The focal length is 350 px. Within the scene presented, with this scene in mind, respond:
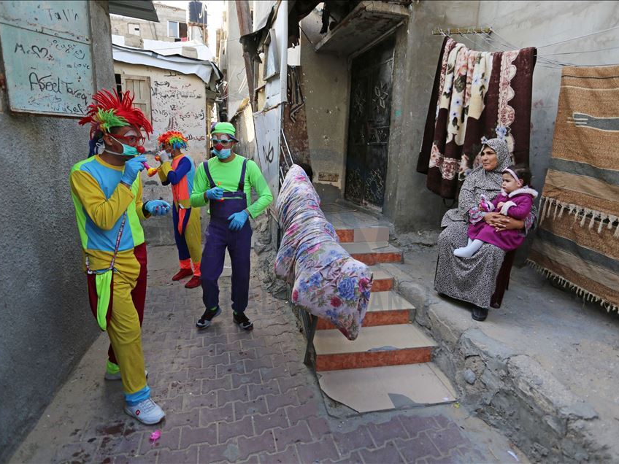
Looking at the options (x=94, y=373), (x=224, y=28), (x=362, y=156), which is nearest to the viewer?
(x=94, y=373)

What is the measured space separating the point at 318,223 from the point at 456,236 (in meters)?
1.48

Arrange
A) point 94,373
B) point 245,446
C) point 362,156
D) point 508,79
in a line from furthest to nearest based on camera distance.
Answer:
point 362,156 → point 508,79 → point 94,373 → point 245,446

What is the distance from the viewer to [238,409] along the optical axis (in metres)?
2.60

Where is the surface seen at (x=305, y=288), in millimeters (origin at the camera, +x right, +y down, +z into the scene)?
(-25, 373, 2292)

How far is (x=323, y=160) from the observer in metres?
6.44

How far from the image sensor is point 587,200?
2987 millimetres

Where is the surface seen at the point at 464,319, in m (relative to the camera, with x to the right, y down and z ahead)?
(1.35, 0.76, 2.98)

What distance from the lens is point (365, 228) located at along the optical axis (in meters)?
4.54

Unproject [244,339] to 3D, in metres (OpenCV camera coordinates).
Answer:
(-0.66, 1.08, 3.52)

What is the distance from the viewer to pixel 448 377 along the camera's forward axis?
2948 millimetres

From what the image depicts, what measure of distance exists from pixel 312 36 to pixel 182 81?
8.34ft

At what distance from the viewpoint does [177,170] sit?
4660 mm

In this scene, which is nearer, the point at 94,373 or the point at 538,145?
the point at 94,373

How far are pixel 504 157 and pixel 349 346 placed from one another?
226 cm

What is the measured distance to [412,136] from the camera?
4.56 meters

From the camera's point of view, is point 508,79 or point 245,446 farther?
point 508,79

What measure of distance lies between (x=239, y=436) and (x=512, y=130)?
3.71m

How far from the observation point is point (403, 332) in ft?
11.0

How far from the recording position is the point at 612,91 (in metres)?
2.78

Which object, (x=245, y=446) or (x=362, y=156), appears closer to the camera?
(x=245, y=446)

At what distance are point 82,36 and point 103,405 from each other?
271 cm

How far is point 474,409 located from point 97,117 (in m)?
3.38
